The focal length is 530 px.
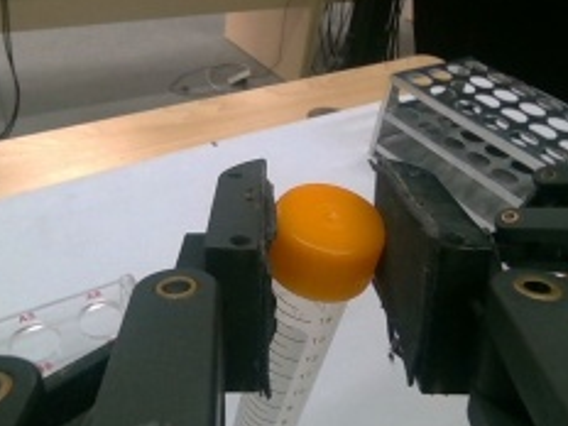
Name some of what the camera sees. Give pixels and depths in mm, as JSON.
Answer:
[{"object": "graduated tube", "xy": [287, 375], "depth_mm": 124}]

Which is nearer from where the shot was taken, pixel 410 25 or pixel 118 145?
pixel 118 145

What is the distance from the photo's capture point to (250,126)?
50.0cm

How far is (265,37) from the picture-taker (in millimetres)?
2062

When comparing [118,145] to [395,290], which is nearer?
[395,290]

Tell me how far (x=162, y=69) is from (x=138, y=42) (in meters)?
0.285

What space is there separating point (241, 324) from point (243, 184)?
0.095 ft

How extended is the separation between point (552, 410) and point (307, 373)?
2.96 inches

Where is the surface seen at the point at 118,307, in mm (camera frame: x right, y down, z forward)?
(-63, 36, 203)

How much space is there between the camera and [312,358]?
121 millimetres

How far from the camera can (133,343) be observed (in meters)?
0.062

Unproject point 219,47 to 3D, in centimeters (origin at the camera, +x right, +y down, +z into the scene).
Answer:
(-29.0, -73.6, 233.7)

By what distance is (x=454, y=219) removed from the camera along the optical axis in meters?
0.086

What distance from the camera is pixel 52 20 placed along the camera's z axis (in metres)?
1.387

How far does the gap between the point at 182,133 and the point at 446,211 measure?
411mm

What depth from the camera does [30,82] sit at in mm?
1871

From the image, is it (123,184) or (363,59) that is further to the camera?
(363,59)

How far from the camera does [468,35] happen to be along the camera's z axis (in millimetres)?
1352
